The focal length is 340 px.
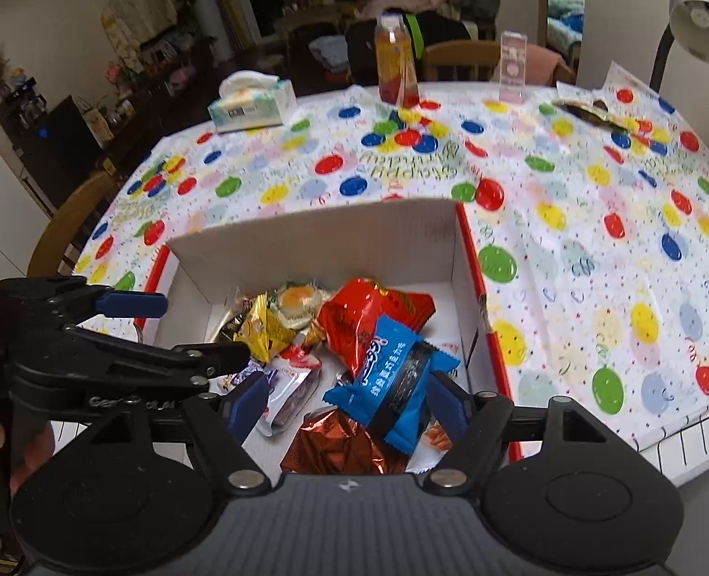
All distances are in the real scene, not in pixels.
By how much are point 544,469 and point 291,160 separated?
21.52 inches

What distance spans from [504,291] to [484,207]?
4.94 inches

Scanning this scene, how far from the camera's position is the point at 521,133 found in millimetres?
486

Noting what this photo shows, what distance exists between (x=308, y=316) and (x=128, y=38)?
372.3 cm

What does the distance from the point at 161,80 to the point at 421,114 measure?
136.51 inches

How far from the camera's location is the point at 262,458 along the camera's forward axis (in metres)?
0.27

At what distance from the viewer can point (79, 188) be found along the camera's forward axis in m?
0.64

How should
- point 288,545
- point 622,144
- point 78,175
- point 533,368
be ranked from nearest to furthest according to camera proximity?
1. point 288,545
2. point 533,368
3. point 622,144
4. point 78,175

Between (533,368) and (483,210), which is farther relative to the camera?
(483,210)

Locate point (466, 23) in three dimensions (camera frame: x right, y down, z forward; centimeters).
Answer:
(65.8, -154.0, 148.1)

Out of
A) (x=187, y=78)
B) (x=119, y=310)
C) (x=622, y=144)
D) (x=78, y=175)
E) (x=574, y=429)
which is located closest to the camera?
(x=574, y=429)

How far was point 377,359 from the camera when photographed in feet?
0.72

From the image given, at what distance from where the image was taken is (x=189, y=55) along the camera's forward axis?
9.916 feet

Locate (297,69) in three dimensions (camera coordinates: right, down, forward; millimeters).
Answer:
(-520, -2061, 2738)

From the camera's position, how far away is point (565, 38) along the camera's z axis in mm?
2109

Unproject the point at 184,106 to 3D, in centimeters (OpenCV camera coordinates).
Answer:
(-169.3, -183.4, 281.2)

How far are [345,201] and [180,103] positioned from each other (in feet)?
11.77

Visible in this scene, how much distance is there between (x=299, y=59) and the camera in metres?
2.84

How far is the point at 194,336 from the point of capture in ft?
1.08

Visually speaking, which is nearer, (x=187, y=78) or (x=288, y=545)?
(x=288, y=545)

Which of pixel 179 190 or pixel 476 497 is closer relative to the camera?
pixel 476 497

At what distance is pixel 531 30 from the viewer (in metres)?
1.49

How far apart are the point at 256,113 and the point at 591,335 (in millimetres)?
645
